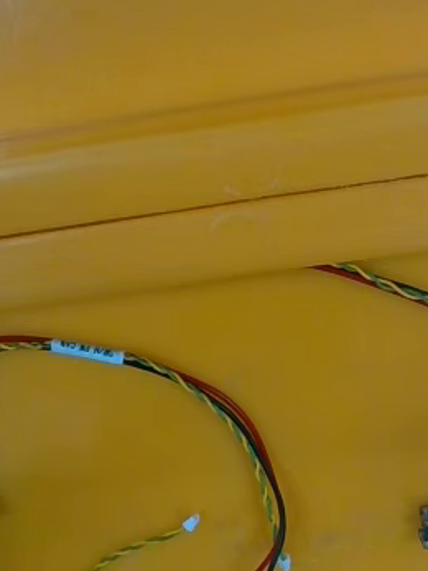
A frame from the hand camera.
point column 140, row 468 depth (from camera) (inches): 9
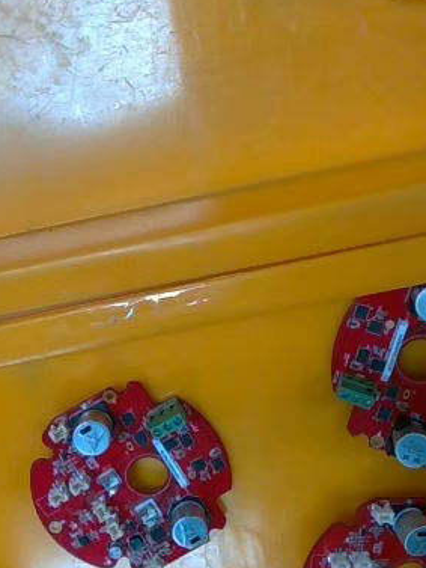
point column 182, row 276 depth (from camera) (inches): 8
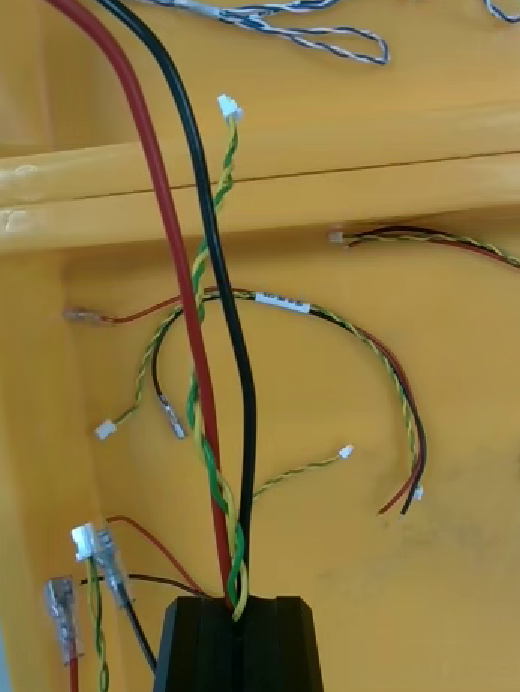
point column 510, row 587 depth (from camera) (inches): 11
